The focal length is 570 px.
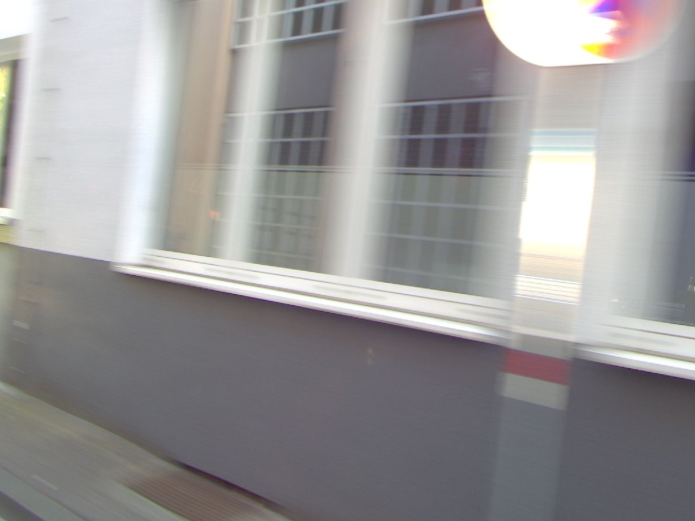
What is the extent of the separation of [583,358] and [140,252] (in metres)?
3.23

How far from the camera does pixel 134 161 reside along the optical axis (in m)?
4.20

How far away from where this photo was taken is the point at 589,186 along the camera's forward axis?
7.77 ft

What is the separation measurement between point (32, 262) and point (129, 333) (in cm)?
143

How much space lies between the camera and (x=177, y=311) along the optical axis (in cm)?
379

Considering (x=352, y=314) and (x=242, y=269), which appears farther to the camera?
(x=242, y=269)

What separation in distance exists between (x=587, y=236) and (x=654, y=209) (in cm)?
30

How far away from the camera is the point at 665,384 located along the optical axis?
2126 millimetres

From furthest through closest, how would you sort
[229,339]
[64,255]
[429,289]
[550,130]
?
[64,255]
[229,339]
[429,289]
[550,130]

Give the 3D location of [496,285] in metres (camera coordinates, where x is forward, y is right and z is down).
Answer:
(2.70, 0.72, 0.12)

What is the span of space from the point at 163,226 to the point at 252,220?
0.98 m

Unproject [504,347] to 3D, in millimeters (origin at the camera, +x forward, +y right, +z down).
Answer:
(2430, 685, 363)

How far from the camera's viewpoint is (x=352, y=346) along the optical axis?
9.74ft

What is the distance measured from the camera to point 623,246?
7.56ft

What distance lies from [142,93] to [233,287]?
5.20 feet

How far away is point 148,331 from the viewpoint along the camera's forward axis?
12.9 ft

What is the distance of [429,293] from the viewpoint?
9.59 ft

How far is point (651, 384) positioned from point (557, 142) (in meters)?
1.01

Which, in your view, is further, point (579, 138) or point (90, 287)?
point (90, 287)

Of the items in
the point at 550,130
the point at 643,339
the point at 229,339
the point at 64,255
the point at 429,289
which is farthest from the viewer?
the point at 64,255

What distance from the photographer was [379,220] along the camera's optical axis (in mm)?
3133

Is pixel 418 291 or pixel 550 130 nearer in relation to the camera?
pixel 550 130

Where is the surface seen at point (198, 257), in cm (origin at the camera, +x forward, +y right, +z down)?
(403, -103, -2)
